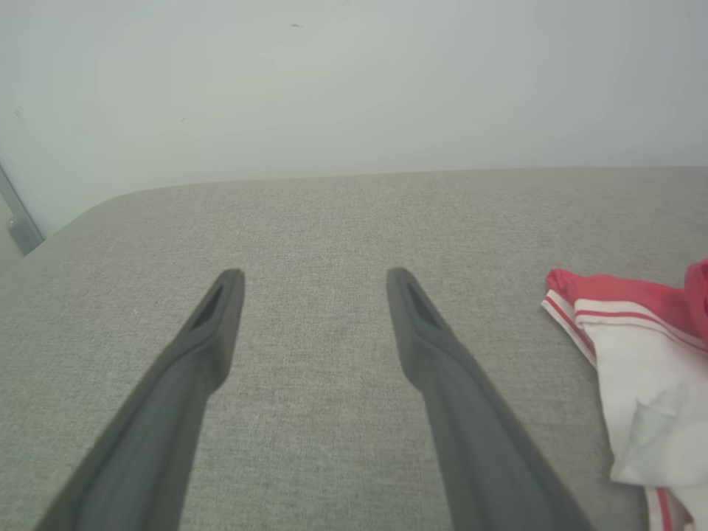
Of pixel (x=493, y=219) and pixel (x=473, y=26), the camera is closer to pixel (x=493, y=219).
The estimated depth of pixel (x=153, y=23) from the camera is 506mm.
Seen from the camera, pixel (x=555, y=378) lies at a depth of 205mm.
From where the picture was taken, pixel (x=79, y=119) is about 599mm away.
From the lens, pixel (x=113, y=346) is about 234mm away.
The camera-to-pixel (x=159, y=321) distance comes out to 248mm.
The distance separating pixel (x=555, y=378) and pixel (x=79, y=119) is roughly 792mm.
